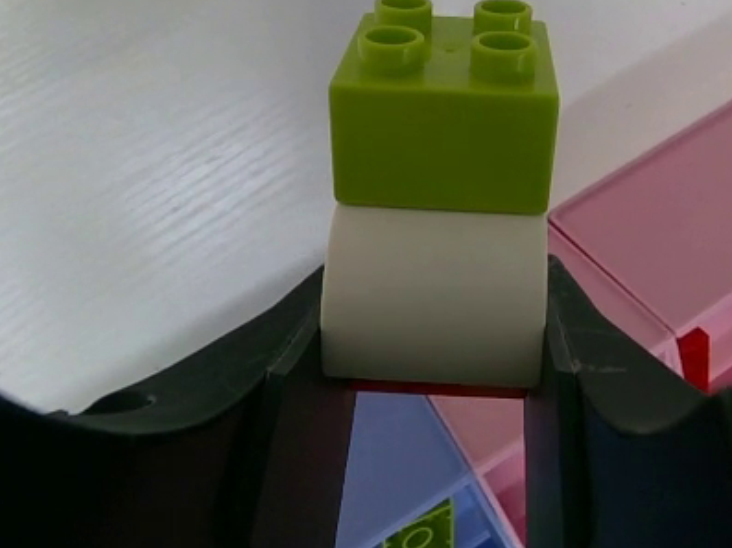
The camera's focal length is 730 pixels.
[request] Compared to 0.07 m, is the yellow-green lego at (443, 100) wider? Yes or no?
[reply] No.
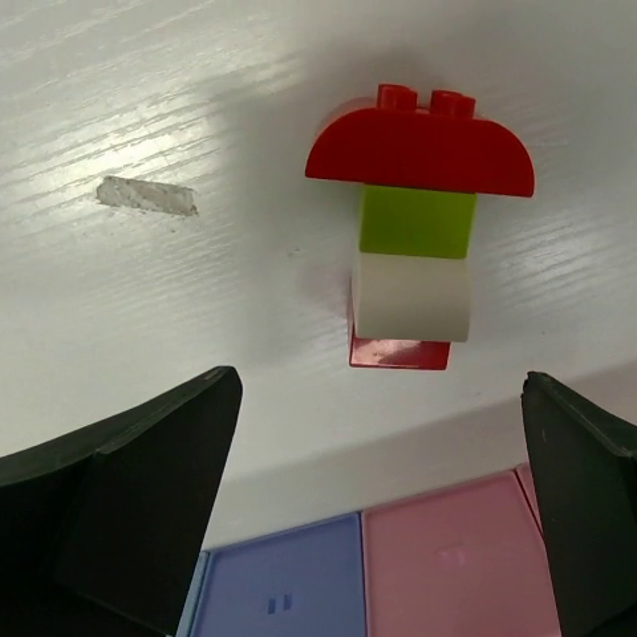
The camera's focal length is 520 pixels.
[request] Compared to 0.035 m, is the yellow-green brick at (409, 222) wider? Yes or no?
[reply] No.
